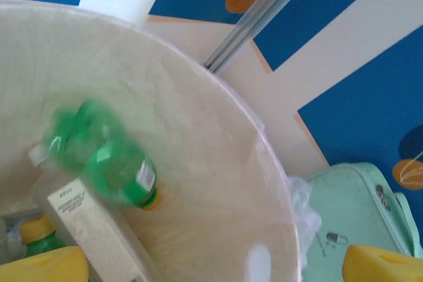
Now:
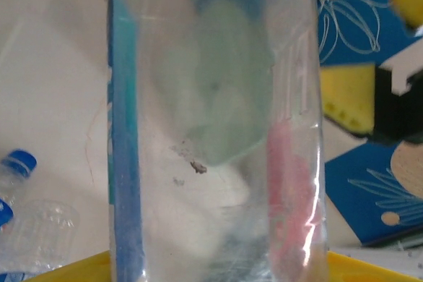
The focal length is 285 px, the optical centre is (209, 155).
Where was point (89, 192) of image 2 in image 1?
out of view
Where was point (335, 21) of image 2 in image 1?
out of view
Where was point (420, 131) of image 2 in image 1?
out of view
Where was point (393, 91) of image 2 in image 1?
out of view
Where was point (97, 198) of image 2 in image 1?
out of view
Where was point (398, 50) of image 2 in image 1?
out of view
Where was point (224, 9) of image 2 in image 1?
out of view
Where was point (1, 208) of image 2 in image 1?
out of view
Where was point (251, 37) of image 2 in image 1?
out of view
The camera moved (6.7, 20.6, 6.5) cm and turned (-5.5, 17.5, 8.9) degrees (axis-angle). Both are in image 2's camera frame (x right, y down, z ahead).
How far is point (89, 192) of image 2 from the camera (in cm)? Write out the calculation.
Match in image 1: out of view, so can't triangulate
Depth by eye ≈ 38.6 cm
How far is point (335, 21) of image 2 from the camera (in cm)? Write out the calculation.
Match in image 1: out of view, so can't triangulate
Depth by eye ≈ 52.9 cm
